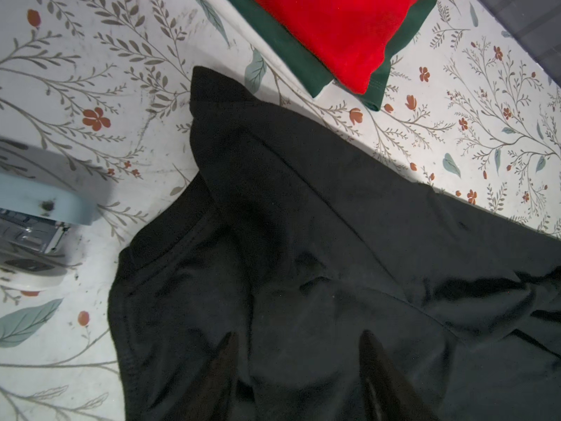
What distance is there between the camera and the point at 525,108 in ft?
0.995

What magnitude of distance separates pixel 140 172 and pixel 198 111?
5.6cm

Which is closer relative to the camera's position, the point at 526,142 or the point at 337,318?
the point at 337,318

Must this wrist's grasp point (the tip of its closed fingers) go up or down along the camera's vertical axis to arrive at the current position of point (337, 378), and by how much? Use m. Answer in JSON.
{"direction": "down", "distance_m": 0.074}

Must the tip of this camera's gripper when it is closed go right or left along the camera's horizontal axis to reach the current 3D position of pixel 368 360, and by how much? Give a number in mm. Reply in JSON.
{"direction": "right", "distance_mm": 24}

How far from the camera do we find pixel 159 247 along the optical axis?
158mm

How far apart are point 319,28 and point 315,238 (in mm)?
137

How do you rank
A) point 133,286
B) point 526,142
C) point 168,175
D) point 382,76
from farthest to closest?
1. point 526,142
2. point 382,76
3. point 168,175
4. point 133,286

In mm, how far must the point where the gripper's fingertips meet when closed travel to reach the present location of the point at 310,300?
78

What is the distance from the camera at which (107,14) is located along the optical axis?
16.8 centimetres

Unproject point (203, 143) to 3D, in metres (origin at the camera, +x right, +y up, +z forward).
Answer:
(-0.052, 0.043, 0.167)

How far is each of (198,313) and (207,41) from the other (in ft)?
0.612

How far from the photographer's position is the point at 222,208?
0.556 ft

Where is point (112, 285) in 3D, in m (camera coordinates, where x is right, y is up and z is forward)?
(-0.098, -0.041, 0.146)

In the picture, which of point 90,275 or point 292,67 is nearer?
point 90,275

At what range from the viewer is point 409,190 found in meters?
0.215

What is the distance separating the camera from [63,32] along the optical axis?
161 mm

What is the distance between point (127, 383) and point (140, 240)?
0.077 metres

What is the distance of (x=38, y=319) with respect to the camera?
148 millimetres

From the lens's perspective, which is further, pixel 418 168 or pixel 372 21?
pixel 418 168

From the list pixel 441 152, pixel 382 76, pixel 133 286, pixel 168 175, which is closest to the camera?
pixel 133 286

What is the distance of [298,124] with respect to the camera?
0.186m

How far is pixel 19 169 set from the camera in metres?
0.150

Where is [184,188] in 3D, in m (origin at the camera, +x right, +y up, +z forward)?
(-0.068, 0.014, 0.175)

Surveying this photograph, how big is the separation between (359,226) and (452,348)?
142mm

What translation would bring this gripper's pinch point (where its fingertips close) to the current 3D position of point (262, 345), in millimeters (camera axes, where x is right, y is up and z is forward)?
(-19, -37, 73)

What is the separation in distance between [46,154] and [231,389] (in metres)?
0.169
